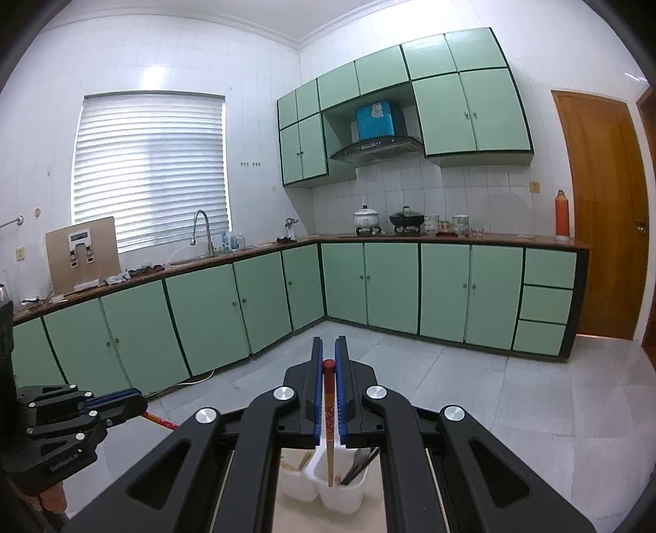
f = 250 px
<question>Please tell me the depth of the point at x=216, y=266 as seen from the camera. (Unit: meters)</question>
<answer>1.530 meters.</answer>
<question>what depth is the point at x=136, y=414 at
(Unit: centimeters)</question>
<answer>12.6 centimeters.</answer>
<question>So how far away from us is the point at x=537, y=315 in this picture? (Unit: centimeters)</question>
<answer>117.6 centimeters.</answer>
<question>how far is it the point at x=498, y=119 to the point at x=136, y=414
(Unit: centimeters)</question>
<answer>194.9 centimeters.</answer>
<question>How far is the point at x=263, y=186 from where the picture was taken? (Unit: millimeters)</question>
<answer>2394 millimeters.</answer>
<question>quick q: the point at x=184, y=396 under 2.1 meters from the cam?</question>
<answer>Yep.</answer>
